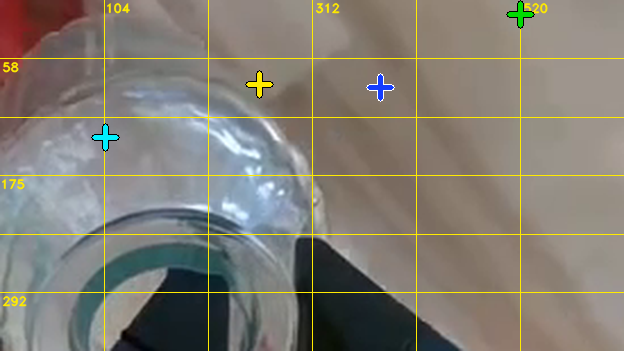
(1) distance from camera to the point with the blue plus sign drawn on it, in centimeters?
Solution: 25.1 cm
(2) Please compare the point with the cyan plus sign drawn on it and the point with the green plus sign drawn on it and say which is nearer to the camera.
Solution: the point with the cyan plus sign drawn on it
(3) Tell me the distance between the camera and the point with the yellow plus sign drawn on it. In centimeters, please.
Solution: 24.7 cm
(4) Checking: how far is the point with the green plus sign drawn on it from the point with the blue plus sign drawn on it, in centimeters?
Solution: 5.0 cm
